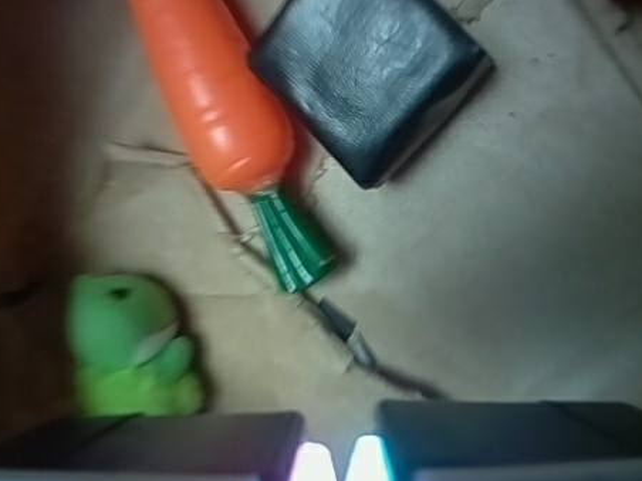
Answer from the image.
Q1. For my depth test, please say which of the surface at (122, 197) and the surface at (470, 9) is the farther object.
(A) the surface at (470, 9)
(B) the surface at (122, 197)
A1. B

